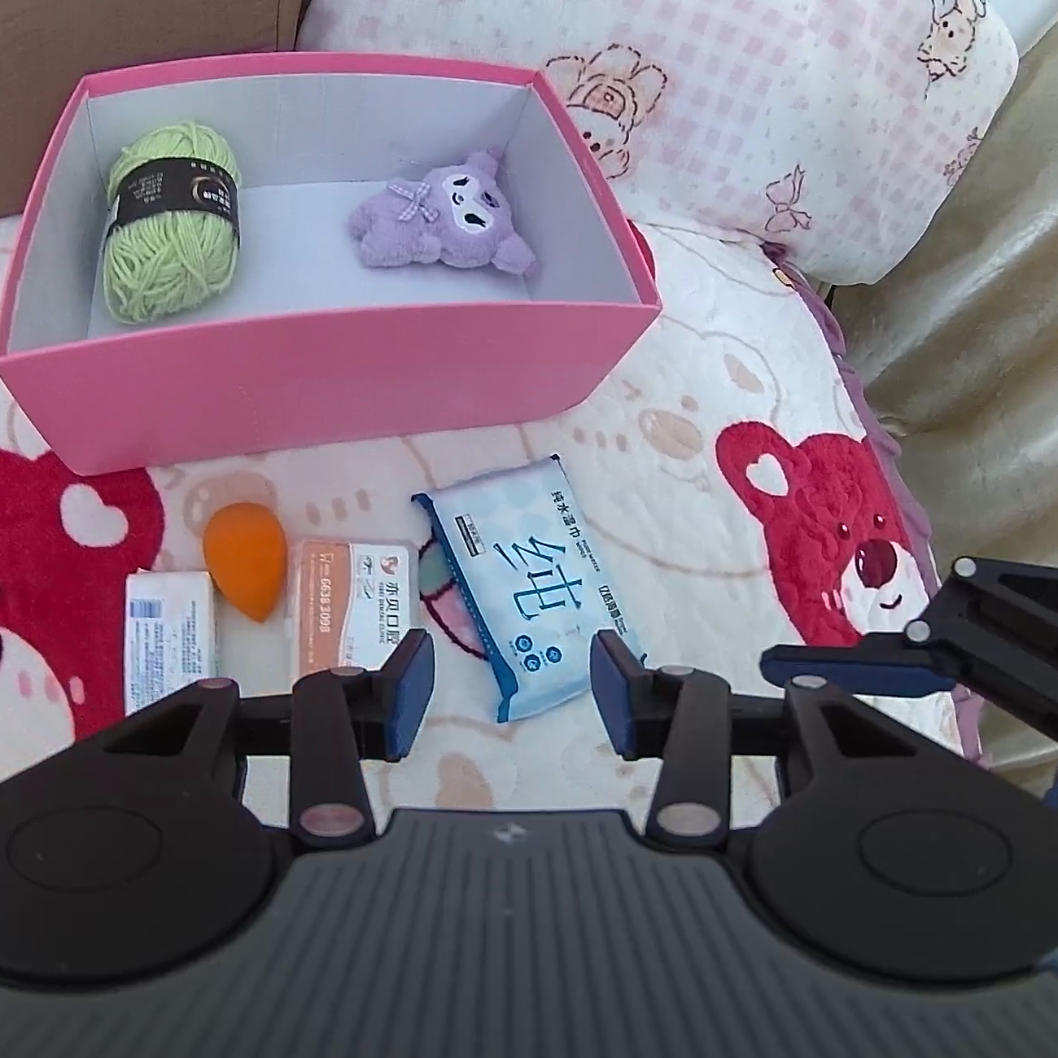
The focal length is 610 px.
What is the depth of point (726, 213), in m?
0.46
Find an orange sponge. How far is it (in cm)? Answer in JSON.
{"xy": [241, 562], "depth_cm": 24.7}
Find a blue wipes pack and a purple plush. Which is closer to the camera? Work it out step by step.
Blue wipes pack: at (530, 587), depth ~ 28.9 cm
Purple plush: at (444, 216), depth ~ 33.9 cm
Compare the depths: 28.9 < 33.9
Closer: blue wipes pack
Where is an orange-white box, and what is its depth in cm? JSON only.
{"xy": [351, 603], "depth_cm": 25.1}
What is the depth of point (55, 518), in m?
0.24
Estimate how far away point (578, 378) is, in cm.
30.8
